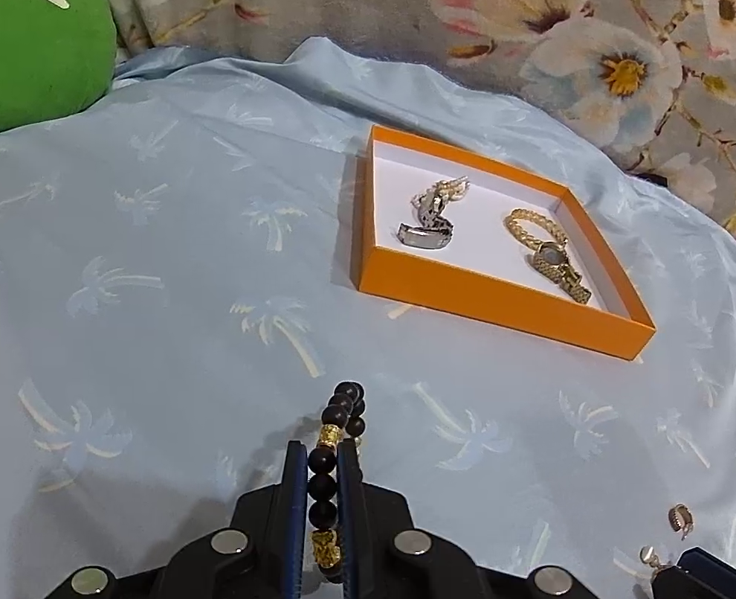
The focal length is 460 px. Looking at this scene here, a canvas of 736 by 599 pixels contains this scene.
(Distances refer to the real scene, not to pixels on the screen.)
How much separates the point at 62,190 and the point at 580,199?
48.0 centimetres

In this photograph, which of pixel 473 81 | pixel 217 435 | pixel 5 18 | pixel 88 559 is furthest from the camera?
pixel 473 81

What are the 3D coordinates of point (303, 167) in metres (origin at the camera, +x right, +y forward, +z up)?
(-0.049, 0.353, 0.106)

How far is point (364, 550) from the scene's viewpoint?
7.5cm

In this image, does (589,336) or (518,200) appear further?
(518,200)

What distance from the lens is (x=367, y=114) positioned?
0.440 metres

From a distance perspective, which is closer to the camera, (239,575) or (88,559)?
(239,575)

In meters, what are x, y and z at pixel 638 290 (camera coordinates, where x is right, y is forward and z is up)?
(0.247, 0.365, 0.012)

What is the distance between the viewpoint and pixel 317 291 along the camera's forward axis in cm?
24.4

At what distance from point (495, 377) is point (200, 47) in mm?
490

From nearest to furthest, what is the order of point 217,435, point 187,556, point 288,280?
point 187,556
point 217,435
point 288,280

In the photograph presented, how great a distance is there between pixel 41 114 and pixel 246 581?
0.451 meters

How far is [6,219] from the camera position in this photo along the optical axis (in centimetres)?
21.5

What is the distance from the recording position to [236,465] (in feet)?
0.507

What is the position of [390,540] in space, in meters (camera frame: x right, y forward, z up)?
(0.005, 0.079, -0.046)

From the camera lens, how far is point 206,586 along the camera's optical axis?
6.0 cm

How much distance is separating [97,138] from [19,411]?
0.257m

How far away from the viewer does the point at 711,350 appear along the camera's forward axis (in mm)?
341

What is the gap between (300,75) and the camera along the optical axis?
0.430m

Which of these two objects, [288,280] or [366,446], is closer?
[366,446]

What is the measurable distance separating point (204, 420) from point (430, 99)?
417 mm

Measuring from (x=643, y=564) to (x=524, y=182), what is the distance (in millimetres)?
349

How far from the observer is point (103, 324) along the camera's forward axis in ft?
0.599
